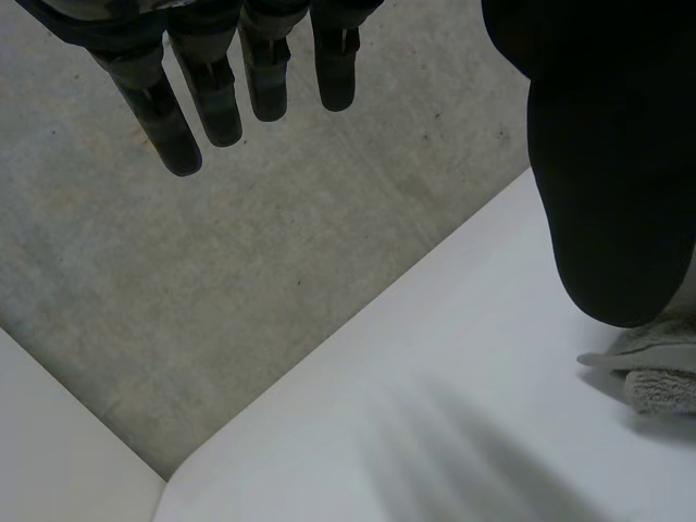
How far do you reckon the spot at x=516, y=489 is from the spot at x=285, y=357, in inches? 19.1
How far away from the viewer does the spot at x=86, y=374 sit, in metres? 0.628
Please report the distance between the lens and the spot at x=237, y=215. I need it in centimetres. 64.8
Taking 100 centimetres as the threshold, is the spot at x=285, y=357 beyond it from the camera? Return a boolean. false
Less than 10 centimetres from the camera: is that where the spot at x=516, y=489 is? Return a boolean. false
